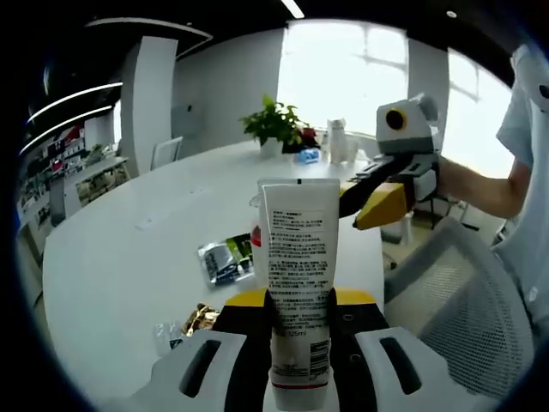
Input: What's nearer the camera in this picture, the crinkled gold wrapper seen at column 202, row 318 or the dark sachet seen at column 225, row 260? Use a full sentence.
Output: Looking at the crinkled gold wrapper seen at column 202, row 318 and the dark sachet seen at column 225, row 260, what sits nearer the lens is the crinkled gold wrapper.
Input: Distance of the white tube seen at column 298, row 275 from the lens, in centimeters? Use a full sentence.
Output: Measured from the camera, the white tube seen at column 298, row 275 is 10.0 centimeters away.
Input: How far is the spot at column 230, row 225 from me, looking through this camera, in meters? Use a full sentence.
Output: The z-distance from the camera to the spot at column 230, row 225 is 0.420 meters.
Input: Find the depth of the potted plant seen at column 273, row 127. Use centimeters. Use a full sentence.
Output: The potted plant seen at column 273, row 127 appears at a camera distance of 93.9 centimeters.
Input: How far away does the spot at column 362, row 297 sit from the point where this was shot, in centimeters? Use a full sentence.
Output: The distance between the lens and the spot at column 362, row 297 is 8.6 centimeters.
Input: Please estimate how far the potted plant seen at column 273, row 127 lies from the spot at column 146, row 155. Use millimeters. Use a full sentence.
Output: The vector from the potted plant seen at column 273, row 127 to the spot at column 146, row 155 has a length of 2185 millimeters.
